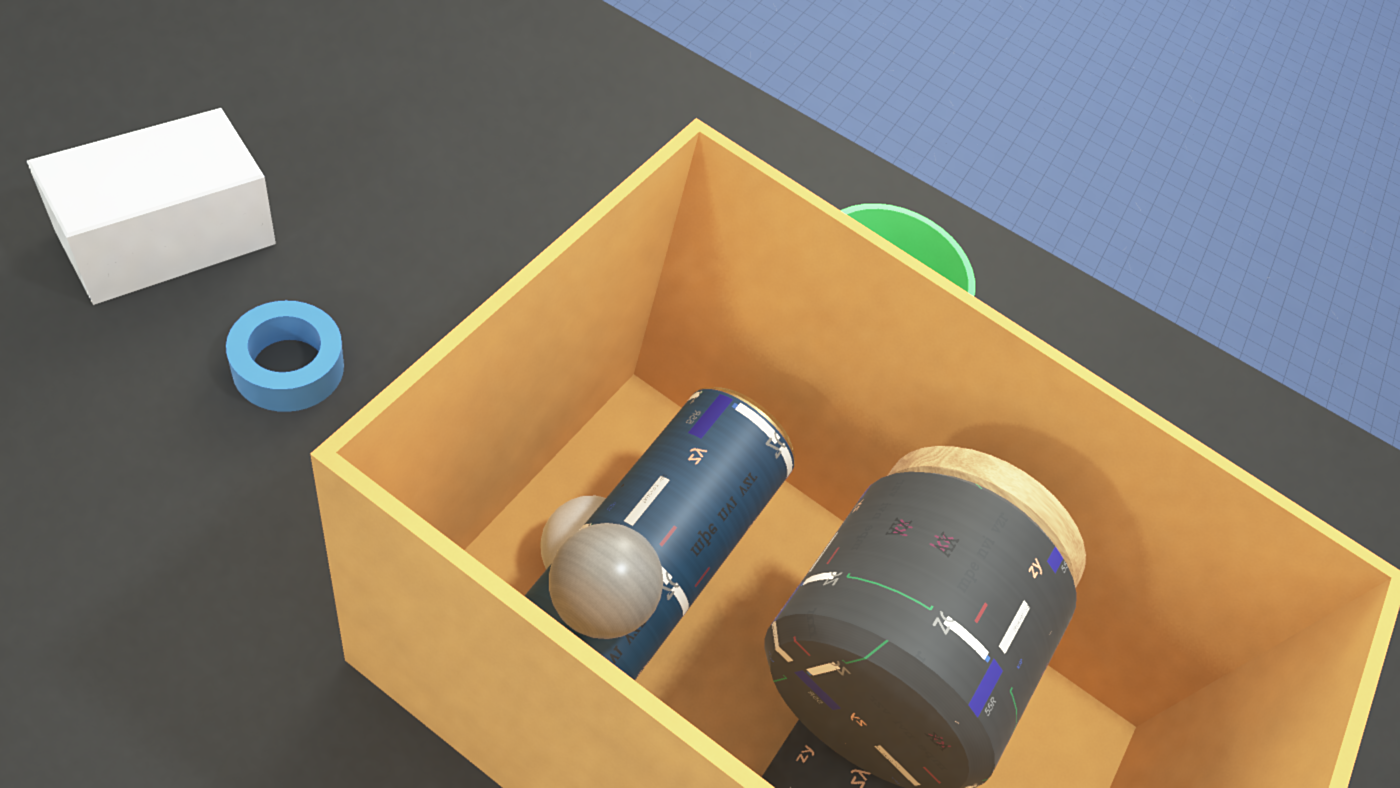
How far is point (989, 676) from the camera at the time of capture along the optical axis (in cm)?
34.8

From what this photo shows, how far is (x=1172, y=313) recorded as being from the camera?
62.93 inches

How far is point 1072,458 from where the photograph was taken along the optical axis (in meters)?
0.427

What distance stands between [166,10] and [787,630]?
52.7cm

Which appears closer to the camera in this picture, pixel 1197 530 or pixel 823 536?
pixel 1197 530

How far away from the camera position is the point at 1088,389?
15.77 inches

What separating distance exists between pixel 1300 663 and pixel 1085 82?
64.67 inches

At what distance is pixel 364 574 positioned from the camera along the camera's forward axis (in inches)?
14.48

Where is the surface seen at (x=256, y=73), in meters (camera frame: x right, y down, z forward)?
(-0.250, -0.181, 0.630)

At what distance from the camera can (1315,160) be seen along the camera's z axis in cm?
187.0

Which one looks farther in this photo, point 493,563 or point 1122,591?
point 493,563

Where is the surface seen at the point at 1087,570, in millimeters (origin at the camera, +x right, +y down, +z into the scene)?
(161, 73, 463)

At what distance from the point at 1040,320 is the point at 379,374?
1.215ft

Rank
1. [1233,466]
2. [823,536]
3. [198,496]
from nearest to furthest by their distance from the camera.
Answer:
[1233,466]
[198,496]
[823,536]

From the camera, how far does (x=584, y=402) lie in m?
0.518

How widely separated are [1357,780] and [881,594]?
0.325 metres

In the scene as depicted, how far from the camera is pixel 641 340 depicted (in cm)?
53.9
